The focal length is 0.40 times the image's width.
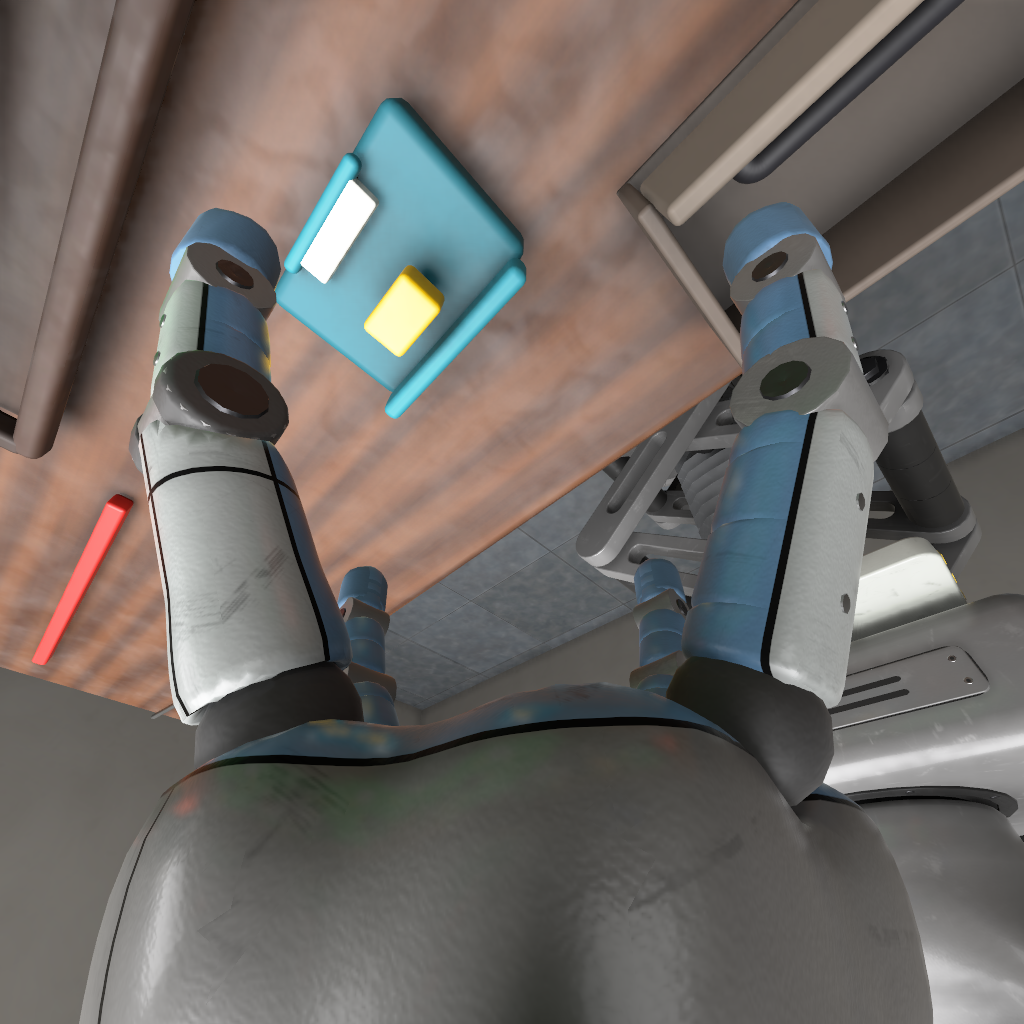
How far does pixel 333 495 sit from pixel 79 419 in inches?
6.85

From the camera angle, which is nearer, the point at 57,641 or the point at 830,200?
the point at 830,200

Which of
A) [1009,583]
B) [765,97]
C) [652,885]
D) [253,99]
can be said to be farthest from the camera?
[1009,583]

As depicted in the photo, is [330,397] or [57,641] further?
[57,641]

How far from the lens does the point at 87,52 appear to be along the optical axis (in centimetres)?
17.3

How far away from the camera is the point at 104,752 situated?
1437 millimetres

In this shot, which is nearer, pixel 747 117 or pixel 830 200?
pixel 747 117

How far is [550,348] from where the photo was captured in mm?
268

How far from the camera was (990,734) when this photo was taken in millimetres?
229

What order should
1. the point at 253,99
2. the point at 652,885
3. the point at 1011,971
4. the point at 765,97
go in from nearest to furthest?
the point at 652,885 → the point at 765,97 → the point at 253,99 → the point at 1011,971

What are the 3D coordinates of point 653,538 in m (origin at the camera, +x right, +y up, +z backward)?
(0.148, -0.028, -0.466)

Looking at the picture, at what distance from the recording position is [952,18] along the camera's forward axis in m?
0.171

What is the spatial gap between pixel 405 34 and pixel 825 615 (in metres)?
0.256

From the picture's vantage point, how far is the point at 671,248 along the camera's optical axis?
0.179 metres

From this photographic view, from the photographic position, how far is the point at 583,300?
0.248m

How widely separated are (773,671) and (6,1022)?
6.689ft

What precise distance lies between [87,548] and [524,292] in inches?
16.84

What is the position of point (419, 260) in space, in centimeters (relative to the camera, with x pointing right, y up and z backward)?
(-4.4, 12.0, -21.4)

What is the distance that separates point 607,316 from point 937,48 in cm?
15.5

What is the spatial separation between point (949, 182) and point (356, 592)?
0.279 m

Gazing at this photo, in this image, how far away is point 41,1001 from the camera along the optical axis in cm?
113.3

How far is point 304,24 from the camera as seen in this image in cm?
18.0

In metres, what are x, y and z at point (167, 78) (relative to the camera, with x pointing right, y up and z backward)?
(-0.133, 0.167, -0.173)
